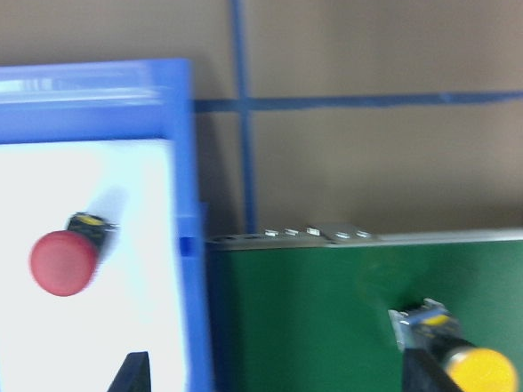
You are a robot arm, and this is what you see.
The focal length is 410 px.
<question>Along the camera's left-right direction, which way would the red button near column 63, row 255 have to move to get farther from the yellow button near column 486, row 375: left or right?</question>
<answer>left</answer>
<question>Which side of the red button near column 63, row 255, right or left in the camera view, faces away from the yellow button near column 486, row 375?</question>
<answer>left</answer>
